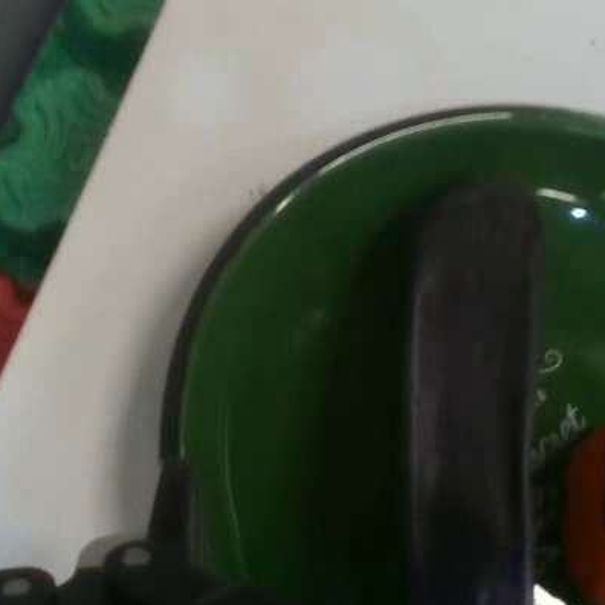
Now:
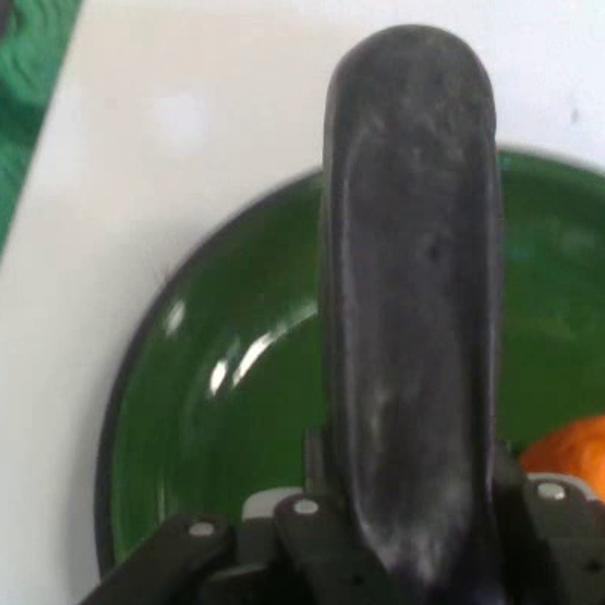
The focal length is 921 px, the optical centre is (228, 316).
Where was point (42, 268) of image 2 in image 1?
[134, 177]
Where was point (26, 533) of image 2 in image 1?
[94, 432]
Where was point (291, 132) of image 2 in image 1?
[395, 77]
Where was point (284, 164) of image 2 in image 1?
[386, 108]
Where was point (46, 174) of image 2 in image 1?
[148, 86]
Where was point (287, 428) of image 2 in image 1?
[363, 366]
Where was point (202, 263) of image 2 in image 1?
[301, 190]
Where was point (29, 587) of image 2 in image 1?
[93, 483]
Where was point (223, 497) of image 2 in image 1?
[293, 423]
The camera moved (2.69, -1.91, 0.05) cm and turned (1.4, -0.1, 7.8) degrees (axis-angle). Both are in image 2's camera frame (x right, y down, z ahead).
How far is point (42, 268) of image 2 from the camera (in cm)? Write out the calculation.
Same point in image 1: (134, 177)
Lens distortion: small
Corrected for the turn = (134, 177) rotated by (-1.4, 0.1, -7.8) degrees = (120, 214)
Disparity in x = 120 - 42 = 78 px
Pixels from centre = 120 - 228 = -108 px
Depth = (focal length * move right - pixels from centre * move ahead) / disparity = (921 * 2.69 - (-108) * 0.05) / 78 = (2477.49 - (-5.4)) / 78 = 2482.89 / 78 = 31.8 cm
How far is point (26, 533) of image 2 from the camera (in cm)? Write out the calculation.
Same point in image 1: (94, 432)
Lens distortion: small
Corrected for the turn = (94, 432) rotated by (-1.4, 0.1, -7.8) degrees = (114, 472)
Disparity in x = 114 - 26 = 88 px
Pixels from centre = 114 - 228 = -114 px
Depth = (focal length * move right - pixels from centre * move ahead) / disparity = (921 * 2.69 - (-114) * 0.05) / 88 = (2477.49 - (-5.7)) / 88 = 2483.19 / 88 = 28.2 cm
